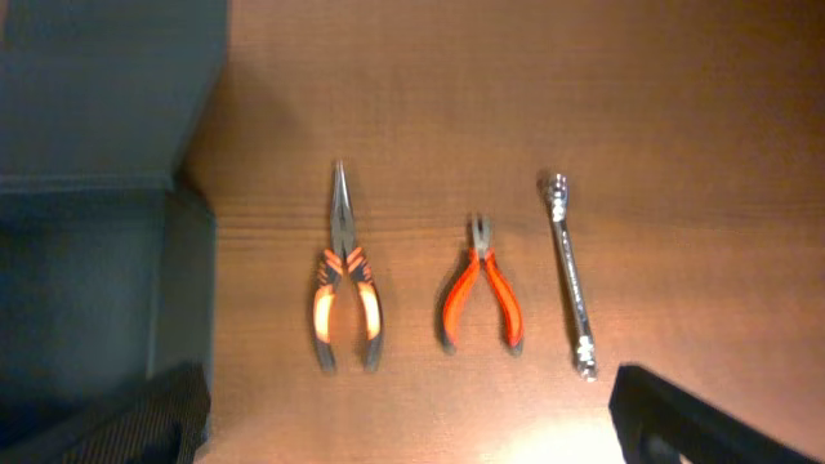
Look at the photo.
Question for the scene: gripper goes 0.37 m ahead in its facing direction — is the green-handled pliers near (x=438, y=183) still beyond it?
Not in the image
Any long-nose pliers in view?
Yep
